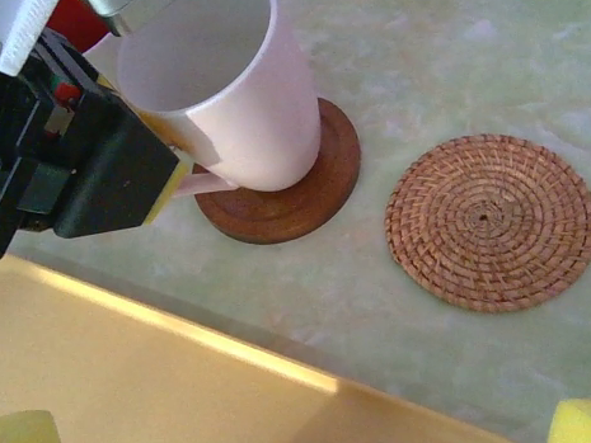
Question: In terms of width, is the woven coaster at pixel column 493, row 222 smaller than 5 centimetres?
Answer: no

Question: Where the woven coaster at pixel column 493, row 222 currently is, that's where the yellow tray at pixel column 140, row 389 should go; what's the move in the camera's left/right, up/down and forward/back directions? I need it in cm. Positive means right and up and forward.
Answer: 19.2, 9.2, -1.1

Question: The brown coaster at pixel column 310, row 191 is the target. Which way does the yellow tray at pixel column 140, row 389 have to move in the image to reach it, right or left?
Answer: right

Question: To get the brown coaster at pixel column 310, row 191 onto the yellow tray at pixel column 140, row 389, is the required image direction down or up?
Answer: down

